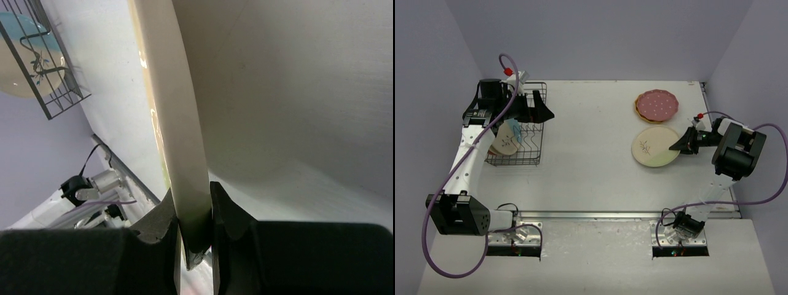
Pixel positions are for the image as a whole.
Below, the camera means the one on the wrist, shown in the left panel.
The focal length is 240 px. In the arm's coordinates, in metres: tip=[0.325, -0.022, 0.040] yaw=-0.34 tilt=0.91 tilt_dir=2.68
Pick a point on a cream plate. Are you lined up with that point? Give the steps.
Cream plate: pixel (177, 116)
Going straight down, the gripper lands at: (256, 149)
Gap right in the image ≈ 0.009 m (measured parallel to the ground, though from here the point appears left of the landing spot)
Gap up in the image ≈ 0.064 m
Image right, in the arm's axes = (cos(yaw), sin(yaw)) = (cos(-0.34), sin(-0.34)) = (0.943, -0.333)
Image up, in the arm's axes = (-sin(yaw), cos(yaw)) = (0.333, 0.943)
Move = gap right × image right + gap up × image up = 0.009 × (0.943, -0.333) + 0.064 × (0.333, 0.943) = (0.030, 0.057) m
New position = tip + move = (0.325, -0.022) + (0.030, 0.057) = (0.355, 0.035) m
Length of the move = √(0.030² + 0.057²) = 0.064 m
Lined up (within 0.02 m)? 0.064 ≥ 0.02, so no
